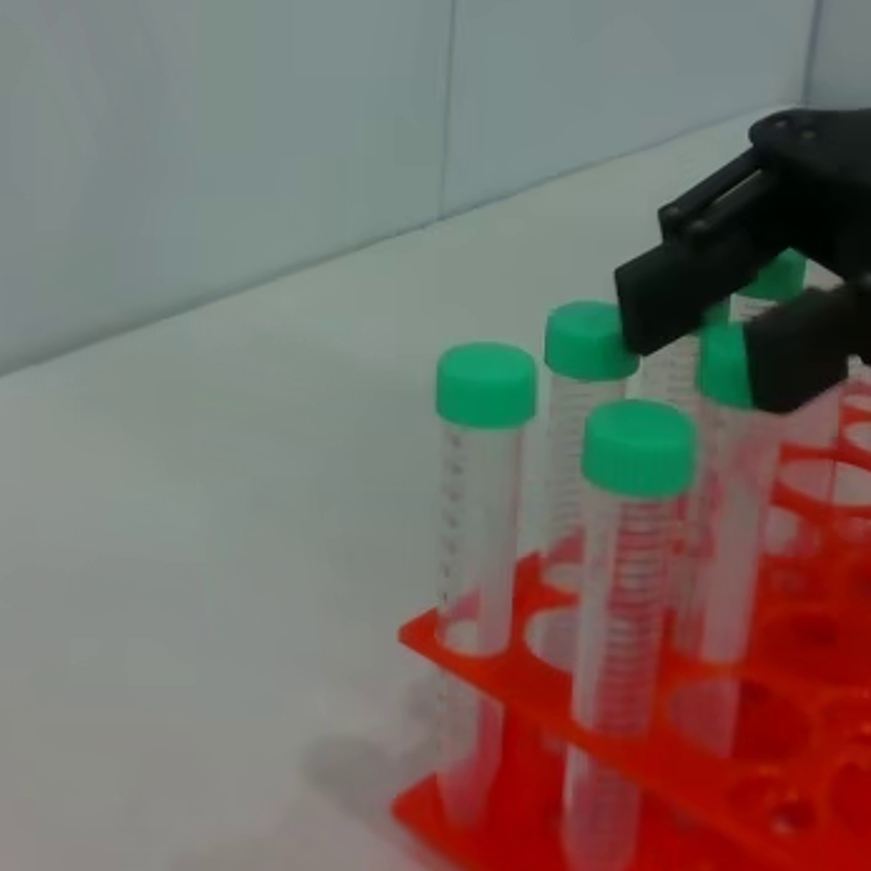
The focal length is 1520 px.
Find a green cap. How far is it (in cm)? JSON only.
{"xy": [638, 440], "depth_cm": 28.6}
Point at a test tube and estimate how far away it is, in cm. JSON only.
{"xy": [483, 377], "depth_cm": 30.9}
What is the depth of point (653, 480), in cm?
28.6
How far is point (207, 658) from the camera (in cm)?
41.5
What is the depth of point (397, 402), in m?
0.568
